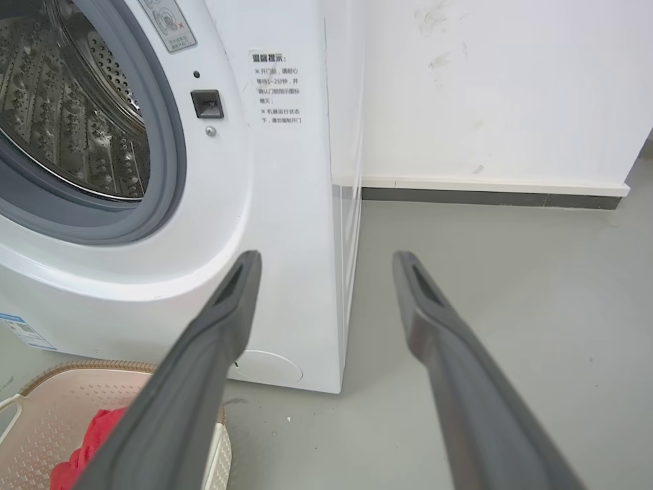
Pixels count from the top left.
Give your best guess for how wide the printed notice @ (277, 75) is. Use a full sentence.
A grasp on the printed notice @ (277, 75) requires a jaw opening of about 0.03 m.

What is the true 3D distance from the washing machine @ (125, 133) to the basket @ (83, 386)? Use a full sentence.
Going straight from the washing machine @ (125, 133) to the basket @ (83, 386) covers 0.48 m.

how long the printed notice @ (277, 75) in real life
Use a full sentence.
Along its longest axis, the printed notice @ (277, 75) measures 0.05 m.

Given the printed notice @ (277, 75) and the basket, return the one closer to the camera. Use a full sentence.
Comparing the printed notice @ (277, 75) and the basket, the smaller distance from the camera belongs to the printed notice.

